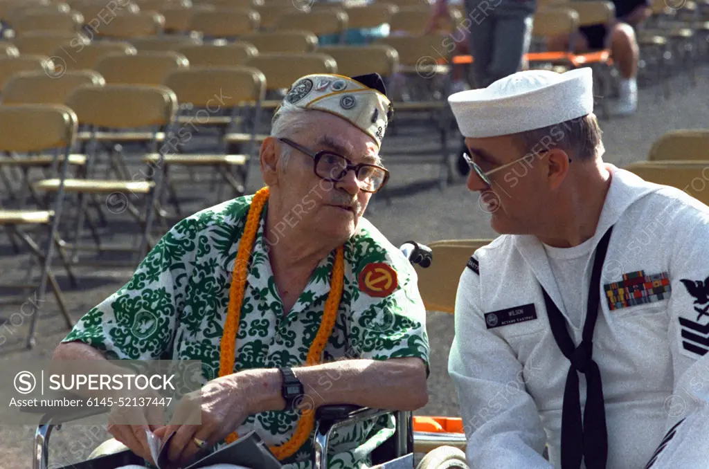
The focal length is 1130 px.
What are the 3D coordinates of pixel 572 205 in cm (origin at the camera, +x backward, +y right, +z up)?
(-245, 47, 6)

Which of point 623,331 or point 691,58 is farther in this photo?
point 691,58

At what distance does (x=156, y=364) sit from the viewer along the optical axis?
284 cm

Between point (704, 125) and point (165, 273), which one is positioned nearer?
point (165, 273)

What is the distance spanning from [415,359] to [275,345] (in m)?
0.36

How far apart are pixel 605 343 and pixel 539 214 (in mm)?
312

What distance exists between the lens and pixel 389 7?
11.9 m

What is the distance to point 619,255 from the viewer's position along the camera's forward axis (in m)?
2.42

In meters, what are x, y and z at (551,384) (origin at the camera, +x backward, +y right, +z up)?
(-2.50, 0.44, -0.33)

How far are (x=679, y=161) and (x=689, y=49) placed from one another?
12072mm

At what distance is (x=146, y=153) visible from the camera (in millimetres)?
10789

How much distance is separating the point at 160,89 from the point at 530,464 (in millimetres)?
4887

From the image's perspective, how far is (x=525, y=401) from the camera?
2498 mm

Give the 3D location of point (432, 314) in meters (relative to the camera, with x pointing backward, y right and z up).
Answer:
(-6.02, 0.42, -0.43)

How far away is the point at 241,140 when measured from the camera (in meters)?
7.88

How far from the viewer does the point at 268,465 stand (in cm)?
248

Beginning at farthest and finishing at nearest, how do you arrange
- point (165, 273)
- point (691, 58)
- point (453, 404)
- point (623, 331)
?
point (691, 58) → point (453, 404) → point (165, 273) → point (623, 331)

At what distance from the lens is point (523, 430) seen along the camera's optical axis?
98.0 inches

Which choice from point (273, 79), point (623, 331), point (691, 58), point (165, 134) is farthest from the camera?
point (691, 58)

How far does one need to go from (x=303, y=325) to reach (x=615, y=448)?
0.82 metres

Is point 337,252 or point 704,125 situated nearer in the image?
point 337,252

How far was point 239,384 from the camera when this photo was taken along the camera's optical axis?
2545 mm

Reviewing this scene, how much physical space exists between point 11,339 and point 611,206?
4.13 meters
